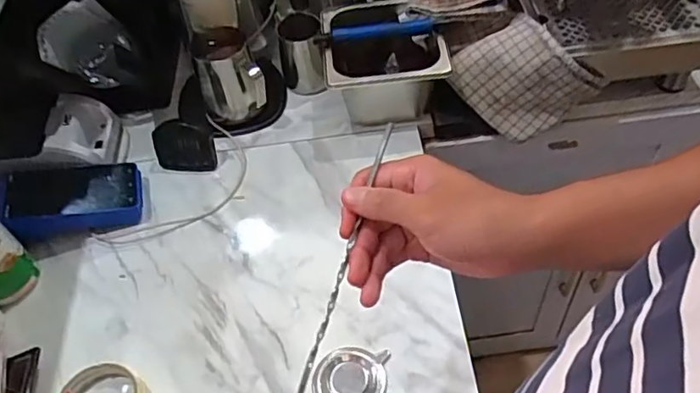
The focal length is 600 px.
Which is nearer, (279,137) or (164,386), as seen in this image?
(164,386)

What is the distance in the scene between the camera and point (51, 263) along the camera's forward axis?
0.737 m

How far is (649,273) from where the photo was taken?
0.948 ft

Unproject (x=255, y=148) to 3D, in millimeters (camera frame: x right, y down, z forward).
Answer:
(-127, -64, 816)

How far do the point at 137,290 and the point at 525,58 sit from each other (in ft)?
1.785

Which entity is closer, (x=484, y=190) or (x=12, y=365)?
(x=484, y=190)

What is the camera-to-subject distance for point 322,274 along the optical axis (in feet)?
2.250

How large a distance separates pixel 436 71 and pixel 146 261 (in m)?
0.420

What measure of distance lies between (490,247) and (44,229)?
0.568 m

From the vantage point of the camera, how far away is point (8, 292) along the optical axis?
690 mm

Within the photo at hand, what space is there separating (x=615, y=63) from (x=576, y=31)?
0.216 ft

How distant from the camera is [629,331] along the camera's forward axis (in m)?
0.278

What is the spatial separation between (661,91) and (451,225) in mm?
593

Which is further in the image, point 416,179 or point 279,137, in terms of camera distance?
point 279,137

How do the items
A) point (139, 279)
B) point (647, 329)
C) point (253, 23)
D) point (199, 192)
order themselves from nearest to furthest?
point (647, 329) → point (139, 279) → point (199, 192) → point (253, 23)

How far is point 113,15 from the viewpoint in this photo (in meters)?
0.800

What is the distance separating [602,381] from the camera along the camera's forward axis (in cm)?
28.0

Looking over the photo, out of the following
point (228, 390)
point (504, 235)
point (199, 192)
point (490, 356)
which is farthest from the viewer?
point (490, 356)

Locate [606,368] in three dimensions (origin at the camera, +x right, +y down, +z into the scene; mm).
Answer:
(122, 82, 281)

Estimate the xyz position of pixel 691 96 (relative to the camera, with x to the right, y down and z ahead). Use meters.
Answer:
(0.471, -0.138, 0.822)

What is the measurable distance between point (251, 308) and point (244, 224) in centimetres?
11.7

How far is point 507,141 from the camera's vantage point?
84.1 centimetres

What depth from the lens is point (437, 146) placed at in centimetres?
83.5
